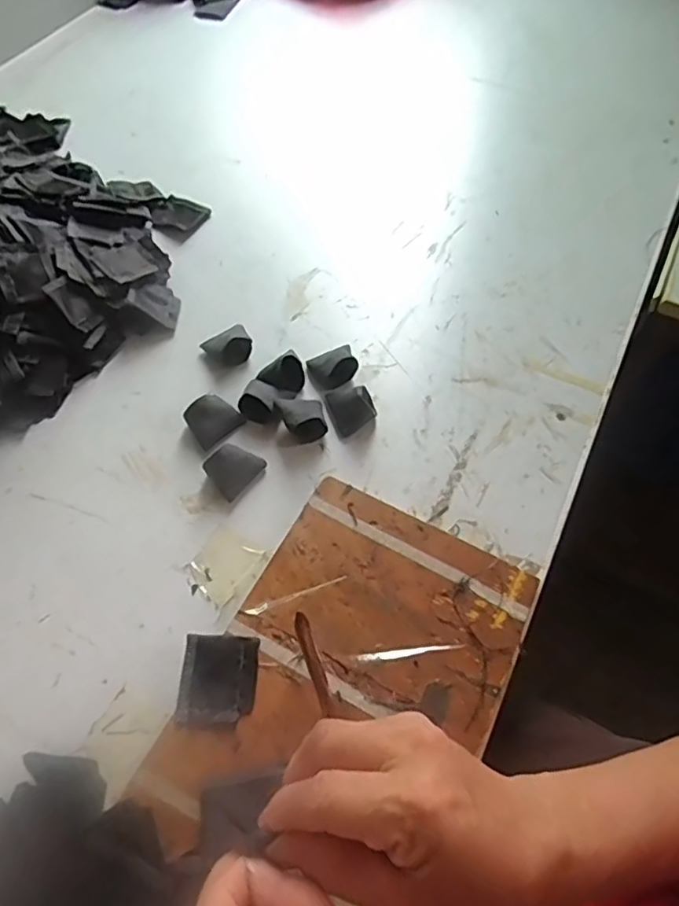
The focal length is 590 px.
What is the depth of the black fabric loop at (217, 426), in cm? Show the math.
Edges: (194, 439), (235, 408)
True size ≈ 4.2 cm
Size in the image = √((235 - 194)² + (439 - 408)²) = 51 px
Distance from the camera = focal length × true size / size in the image = 590 × 4.2 / 51 = 48.6 cm
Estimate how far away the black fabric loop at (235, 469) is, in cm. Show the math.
Edges: (222, 496), (262, 458)
True size ≈ 4.4 cm
Size in the image = √((262 - 222)² + (496 - 458)²) = 55 px
Distance from the camera = focal length × true size / size in the image = 590 × 4.4 / 55 = 47.2 cm
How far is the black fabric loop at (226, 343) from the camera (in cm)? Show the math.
Edges: (210, 359), (251, 338)
True size ≈ 4.2 cm
Size in the image = √((251 - 210)² + (359 - 338)²) = 46 px
Distance from the camera = focal length × true size / size in the image = 590 × 4.2 / 46 = 53.9 cm
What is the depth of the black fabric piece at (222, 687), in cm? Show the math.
Edges: (216, 635), (216, 727)
True size ≈ 6.0 cm
Size in the image = 727 - 635 = 92 px
Distance from the camera = focal length × true size / size in the image = 590 × 6.0 / 92 = 38.5 cm
